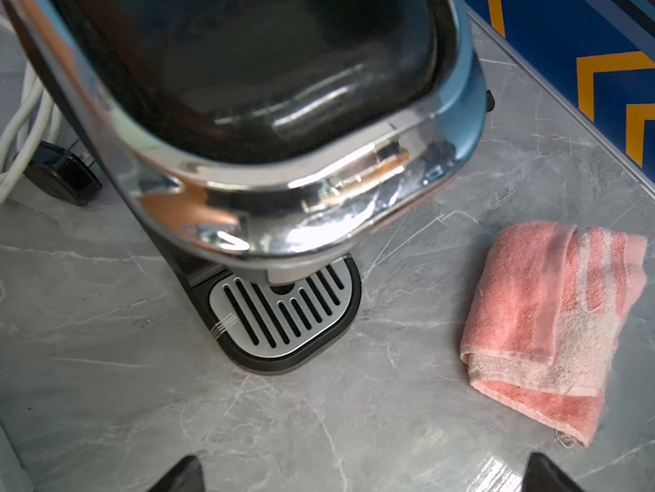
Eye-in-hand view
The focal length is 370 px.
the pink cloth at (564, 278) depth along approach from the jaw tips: 18cm
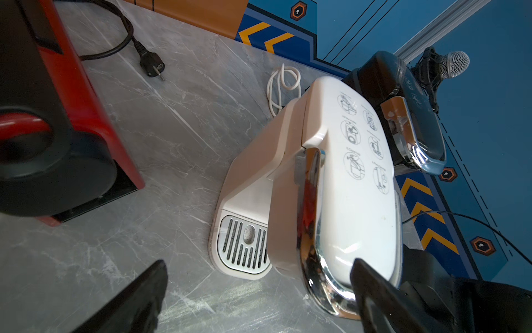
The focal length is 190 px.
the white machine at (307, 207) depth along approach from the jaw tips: 4cm
